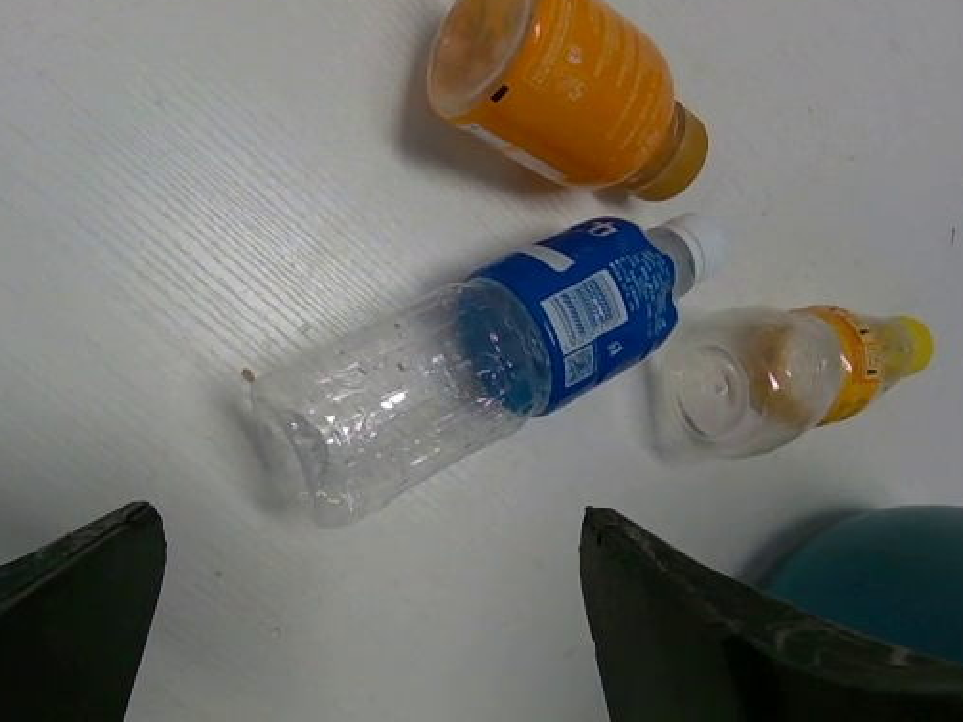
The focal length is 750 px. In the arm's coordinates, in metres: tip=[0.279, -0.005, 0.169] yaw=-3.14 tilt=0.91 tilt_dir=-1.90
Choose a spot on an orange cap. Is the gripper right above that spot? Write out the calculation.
Orange cap: at (680, 157)
Going straight down, the gripper lands at: (229, 464)
Gap right in the image ≈ 0.176 m
Gap up in the image ≈ 0.126 m
Image right, in the arm's axes = (cos(yaw), sin(yaw)) = (cos(-3.14), sin(-3.14)) = (-1.000, -0.002)
Image up, in the arm's axes = (-sin(yaw), cos(yaw)) = (0.002, -1.000)
Move = gap right × image right + gap up × image up = 0.176 × (-1.000, -0.002) + 0.126 × (0.002, -1.000) = (-0.176, -0.126) m
Goal = tip + move = (0.279, -0.005) + (-0.176, -0.126) = (0.103, -0.131) m
Length of the move = √((-0.176)² + (-0.126)²) = 0.216 m
Lined up (within 0.02 m)? 0.216 ≥ 0.02, so no
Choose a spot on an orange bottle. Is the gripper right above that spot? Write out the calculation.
Orange bottle: at (559, 77)
Going straight down, the gripper lands at: (229, 464)
Gap right in the image ≈ 0.100 m
Gap up in the image ≈ 0.136 m
Image right, in the arm's axes = (cos(yaw), sin(yaw)) = (cos(-3.14), sin(-3.14)) = (-1.000, -0.002)
Image up, in the arm's axes = (-sin(yaw), cos(yaw)) = (0.002, -1.000)
Move = gap right × image right + gap up × image up = 0.100 × (-1.000, -0.002) + 0.136 × (0.002, -1.000) = (-0.100, -0.136) m
Goal = tip + move = (0.279, -0.005) + (-0.100, -0.136) = (0.179, -0.141) m
Length of the move = √((-0.100)² + (-0.136)²) = 0.169 m
Lined up (within 0.02 m)? 0.169 ≥ 0.02, so no
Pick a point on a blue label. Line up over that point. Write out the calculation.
Blue label: at (598, 311)
Going straight down, the gripper lands at: (229, 464)
Gap right in the image ≈ 0.122 m
Gap up in the image ≈ 0.058 m
Image right, in the arm's axes = (cos(yaw), sin(yaw)) = (cos(-3.14), sin(-3.14)) = (-1.000, -0.002)
Image up, in the arm's axes = (-sin(yaw), cos(yaw)) = (0.002, -1.000)
Move = gap right × image right + gap up × image up = 0.122 × (-1.000, -0.002) + 0.058 × (0.002, -1.000) = (-0.122, -0.058) m
Goal = tip + move = (0.279, -0.005) + (-0.122, -0.058) = (0.157, -0.063) m
Length of the move = √((-0.122)² + (-0.058)²) = 0.135 m
Lined up before the move (within 0.02 m)? 0.135 ≥ 0.02, so no
